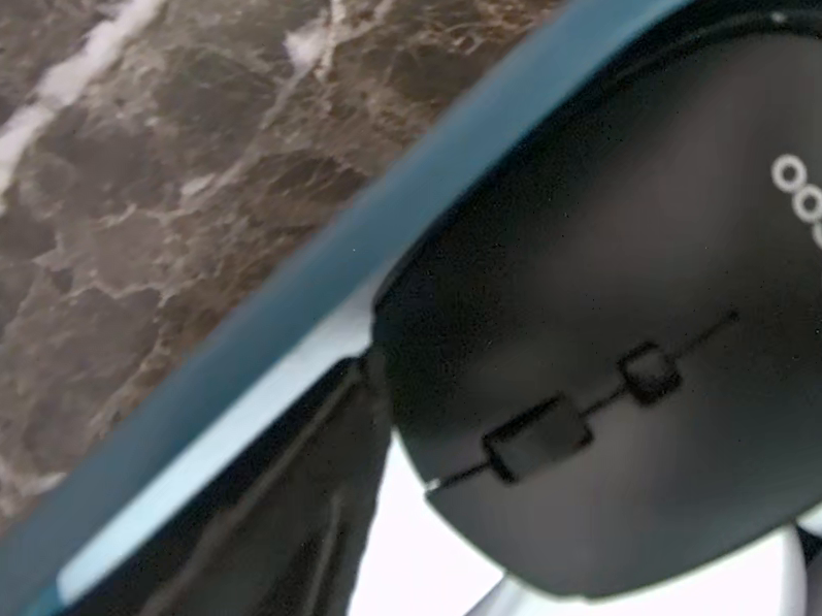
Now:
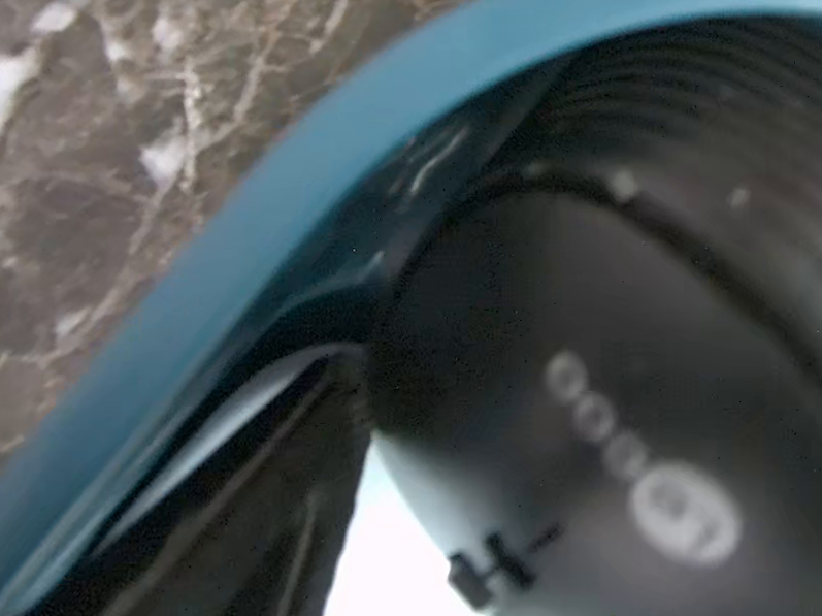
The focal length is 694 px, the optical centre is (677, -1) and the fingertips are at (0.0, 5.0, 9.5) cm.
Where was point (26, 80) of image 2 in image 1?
out of view
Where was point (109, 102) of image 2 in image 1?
out of view
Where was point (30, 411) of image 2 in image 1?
[145, 263]
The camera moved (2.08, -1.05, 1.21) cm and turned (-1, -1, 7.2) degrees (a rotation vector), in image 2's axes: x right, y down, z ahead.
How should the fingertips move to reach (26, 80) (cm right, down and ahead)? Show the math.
In image 1: out of view, so can't triangulate
Depth by eye ≈ 10.8 cm
Right of the camera = (x - centre x) · depth / focal length = (26 - 677) · 10.8 / 694 = -10.1 cm
Down from the camera = (y - centre y) · depth / focal length = (80 - (-1)) · 10.8 / 694 = 1.3 cm
Offset = (right, down, depth) - fingertips = (-10.1, 1.3, 10.8) - (0.0, 5.0, 9.5) = (-10.1, -3.7, 1.3) cm
Between the fingers? no
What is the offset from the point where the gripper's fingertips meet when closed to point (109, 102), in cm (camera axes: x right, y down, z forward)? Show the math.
In image 1: out of view, so can't triangulate
Depth by eye ≈ 11.0 cm
Right of the camera = (x - centre x) · depth / focal length = (109 - 677) · 11.0 / 694 = -9.0 cm
Down from the camera = (y - centre y) · depth / focal length = (102 - (-1)) · 11.0 / 694 = 1.6 cm
Offset = (right, down, depth) - fingertips = (-9.0, 1.6, 11.0) - (0.0, 5.0, 9.5) = (-9.0, -3.4, 1.5) cm
Between the fingers? no
